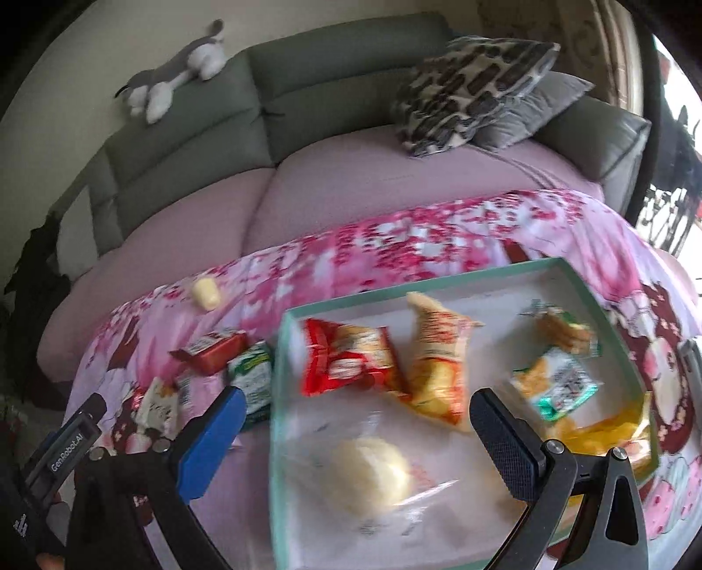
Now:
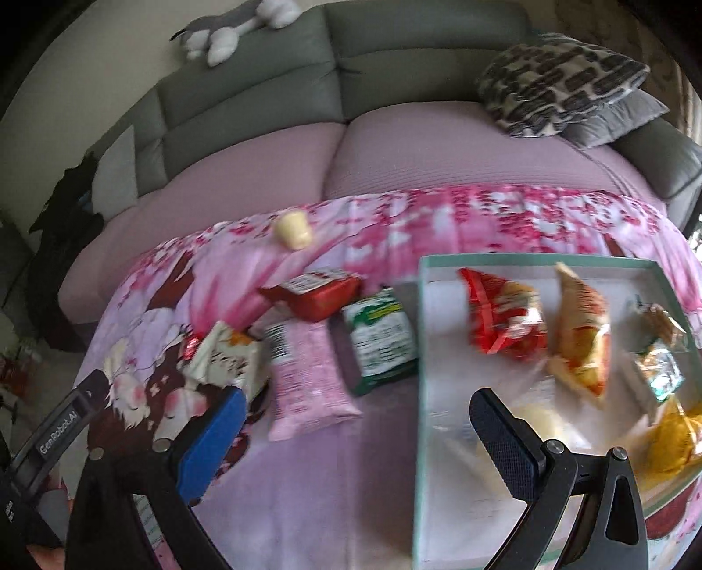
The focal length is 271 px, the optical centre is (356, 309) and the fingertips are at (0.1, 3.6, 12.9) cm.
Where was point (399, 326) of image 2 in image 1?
[264, 374]
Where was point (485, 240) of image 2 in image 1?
[359, 279]
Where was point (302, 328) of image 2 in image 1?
[199, 381]
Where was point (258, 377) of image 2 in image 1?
[178, 420]
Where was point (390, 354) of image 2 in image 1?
[256, 398]
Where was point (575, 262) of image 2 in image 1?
[446, 284]
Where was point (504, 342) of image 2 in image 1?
[330, 384]
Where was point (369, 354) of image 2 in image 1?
[245, 397]
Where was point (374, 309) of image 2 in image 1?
[249, 361]
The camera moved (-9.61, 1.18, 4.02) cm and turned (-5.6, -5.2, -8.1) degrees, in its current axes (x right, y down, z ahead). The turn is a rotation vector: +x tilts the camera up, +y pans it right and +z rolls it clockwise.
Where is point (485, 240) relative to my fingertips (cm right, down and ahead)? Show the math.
Match in image 1: (359, 279)
Lens distortion: too large to triangulate
Estimated depth: about 24.9 cm
Right of the camera: about 13.2 cm
Down from the camera: about -7.1 cm
From the fingertips = (right, down, depth) - fingertips = (13.2, -7.1, 24.9) - (0.1, 3.6, 12.9) = (13.1, -10.7, 12.0) cm
Would the fingertips close on that exact spot? no
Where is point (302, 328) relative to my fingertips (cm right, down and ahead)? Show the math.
Match in image 1: (199, 381)
Lens distortion: too large to triangulate
Estimated depth: about 20.3 cm
Right of the camera = (x - centre x) * depth / focal length = (302 - 356) * 20.3 / 271 = -4.0 cm
Down from the camera = (y - centre y) * depth / focal length = (328 - 309) * 20.3 / 271 = 1.4 cm
From the fingertips = (right, down, depth) - fingertips = (-4.0, 1.4, 20.3) - (0.1, 3.6, 12.9) = (-4.1, -2.2, 7.4) cm
Would the fingertips close on that exact spot? no
